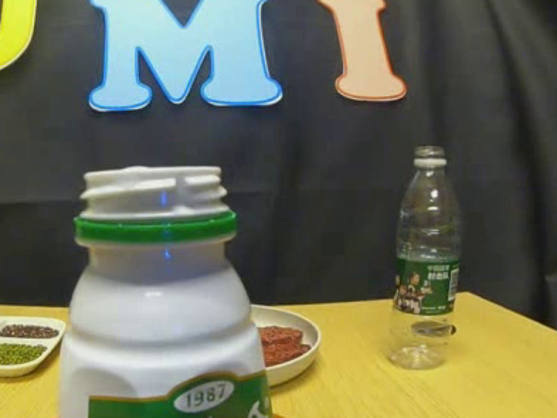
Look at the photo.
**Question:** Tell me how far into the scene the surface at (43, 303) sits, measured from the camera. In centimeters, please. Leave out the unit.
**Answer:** 68.7

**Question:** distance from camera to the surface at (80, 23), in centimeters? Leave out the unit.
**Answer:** 70.2

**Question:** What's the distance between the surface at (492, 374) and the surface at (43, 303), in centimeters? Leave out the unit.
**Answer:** 67.3

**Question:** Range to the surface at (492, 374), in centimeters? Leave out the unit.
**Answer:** 37.5

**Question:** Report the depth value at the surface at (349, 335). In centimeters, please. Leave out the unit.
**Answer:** 51.4

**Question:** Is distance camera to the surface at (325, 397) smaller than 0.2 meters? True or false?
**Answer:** False.

